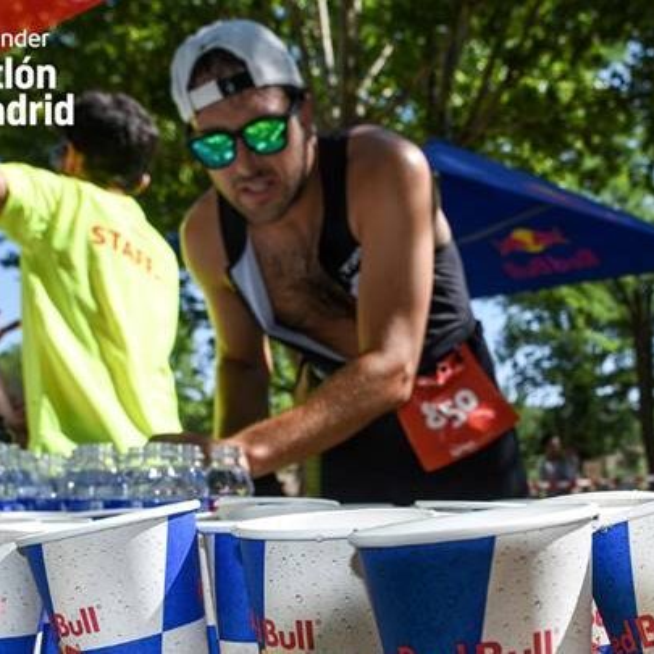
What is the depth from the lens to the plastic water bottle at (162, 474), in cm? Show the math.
Edges: (161, 443), (161, 505)
True size across the line of sight ≈ 10.2 cm
Size in the image = 505 − 443 = 62 px
Focal length ≈ 1240 px
Distance = focal length × true size / size in the image = 1240 × 10.2 / 62 = 204.0 cm
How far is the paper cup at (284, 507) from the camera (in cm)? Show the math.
Edges: (213, 517), (335, 501)
True size across the line of sight ≈ 14.7 cm
Size in the image = √((335 − 213)² + (517 − 501)²) = 123 px
Distance = focal length × true size / size in the image = 1240 × 14.7 / 123 = 148.2 cm
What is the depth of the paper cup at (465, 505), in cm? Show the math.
Edges: (414, 507), (524, 506)
True size across the line of sight ≈ 11.9 cm
Size in the image = √((524 − 414)² + (507 − 506)²) = 110 px
Distance = focal length × true size / size in the image = 1240 × 11.9 / 110 = 134.1 cm
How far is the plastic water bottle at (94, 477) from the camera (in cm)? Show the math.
Edges: (94, 444), (94, 510)
True size across the line of sight ≈ 11.4 cm
Size in the image = 510 − 444 = 66 px
Distance = focal length × true size / size in the image = 1240 × 11.4 / 66 = 214.2 cm
